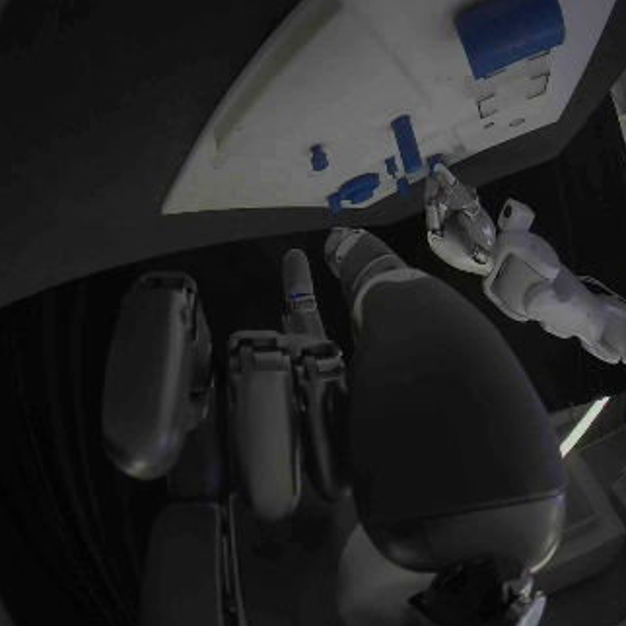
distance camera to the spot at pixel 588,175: 800mm
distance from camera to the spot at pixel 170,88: 119mm
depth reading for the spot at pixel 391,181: 412mm
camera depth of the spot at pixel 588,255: 891mm
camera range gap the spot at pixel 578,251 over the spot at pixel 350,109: 756mm
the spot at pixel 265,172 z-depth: 243mm
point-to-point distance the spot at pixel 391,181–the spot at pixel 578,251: 1383mm
